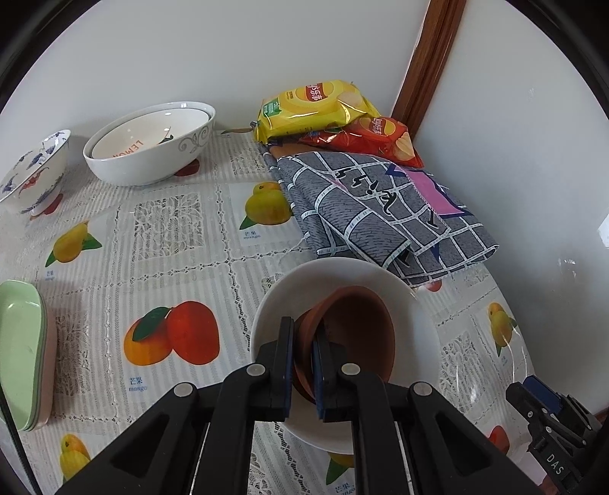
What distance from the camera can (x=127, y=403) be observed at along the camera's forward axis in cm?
11.5

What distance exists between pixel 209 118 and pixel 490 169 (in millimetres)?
504

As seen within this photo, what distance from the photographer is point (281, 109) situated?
0.937ft

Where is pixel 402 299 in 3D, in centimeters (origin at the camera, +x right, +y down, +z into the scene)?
(7.2, 2.4, 15.4)

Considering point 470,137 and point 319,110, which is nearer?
point 319,110

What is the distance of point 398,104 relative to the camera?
0.433 metres

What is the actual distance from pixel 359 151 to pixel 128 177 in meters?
0.326

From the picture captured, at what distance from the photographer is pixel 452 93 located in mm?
324

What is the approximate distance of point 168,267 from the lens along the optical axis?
0.617 feet

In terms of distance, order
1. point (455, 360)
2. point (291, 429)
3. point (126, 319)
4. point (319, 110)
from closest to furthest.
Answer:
point (291, 429) → point (126, 319) → point (455, 360) → point (319, 110)

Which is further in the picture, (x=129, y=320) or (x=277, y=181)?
(x=277, y=181)

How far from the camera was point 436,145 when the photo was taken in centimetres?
42.1

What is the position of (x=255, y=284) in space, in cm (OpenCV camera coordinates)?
(-3.9, 1.6, 19.7)

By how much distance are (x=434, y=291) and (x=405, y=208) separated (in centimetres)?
10.6

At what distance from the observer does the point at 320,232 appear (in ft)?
0.698

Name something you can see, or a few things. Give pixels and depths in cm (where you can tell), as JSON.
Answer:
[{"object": "white bowl", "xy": [422, 324], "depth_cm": 14.3}, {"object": "blue-patterned bowl", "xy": [34, 175]}, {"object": "folded grey checked cloth", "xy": [380, 213]}, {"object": "small brown bowl", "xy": [357, 331], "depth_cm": 13.0}]

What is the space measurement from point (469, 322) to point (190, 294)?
0.296 metres

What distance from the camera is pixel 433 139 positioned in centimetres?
42.3
